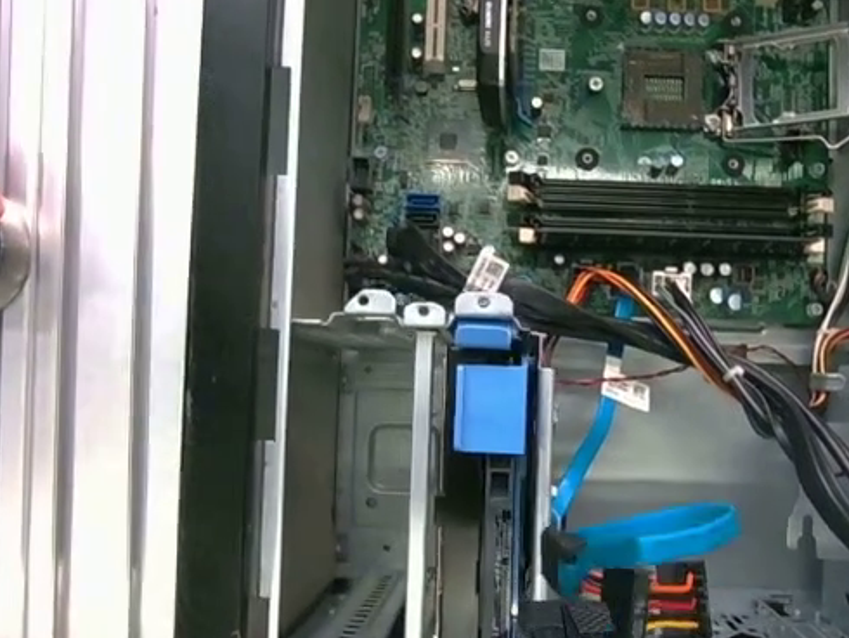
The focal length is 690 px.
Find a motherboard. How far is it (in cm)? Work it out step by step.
Position in the image: (570, 108)
Edges: (354, 115), (825, 136)
Apparent size = √((825 − 354)² + (136 − 115)²) = 471 px
Actual size ≈ 23.6 cm
Distance = focal length × actual size / apparent size = 690 × 23.6 / 471 = 34.6 cm
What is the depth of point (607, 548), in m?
0.179
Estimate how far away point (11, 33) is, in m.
0.371
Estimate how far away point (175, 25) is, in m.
0.372
